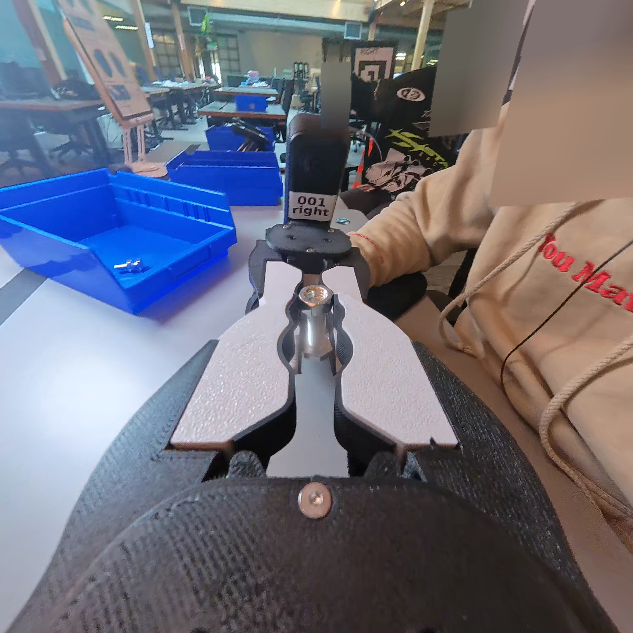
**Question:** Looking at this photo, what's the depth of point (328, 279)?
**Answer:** I'd estimate 19.9 centimetres.

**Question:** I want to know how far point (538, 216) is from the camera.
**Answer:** Its depth is about 26.2 centimetres.

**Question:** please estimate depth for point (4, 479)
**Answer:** The camera is 21.0 centimetres from point (4, 479).

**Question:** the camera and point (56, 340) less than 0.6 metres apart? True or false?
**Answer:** true

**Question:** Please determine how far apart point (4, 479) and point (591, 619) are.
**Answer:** The distance is about 33.6 centimetres.

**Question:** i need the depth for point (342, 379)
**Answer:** 8.1 centimetres.

